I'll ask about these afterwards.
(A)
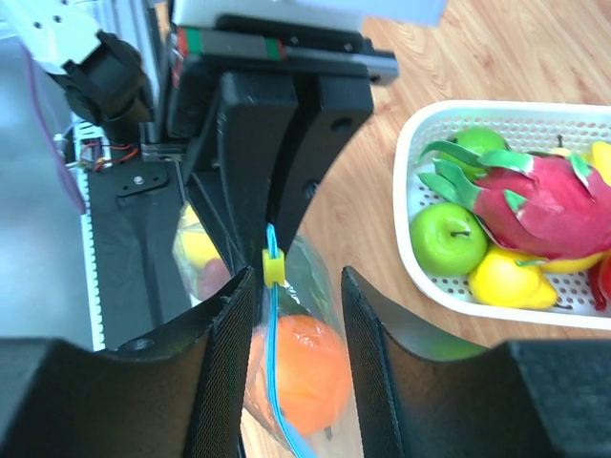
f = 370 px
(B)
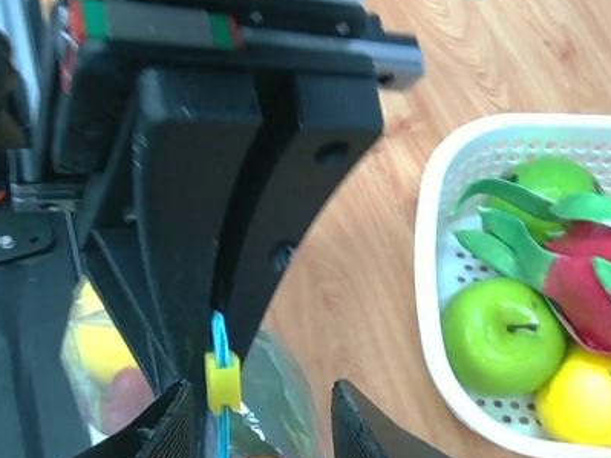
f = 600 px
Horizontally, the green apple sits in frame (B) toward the right.
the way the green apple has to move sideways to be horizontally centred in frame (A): left.
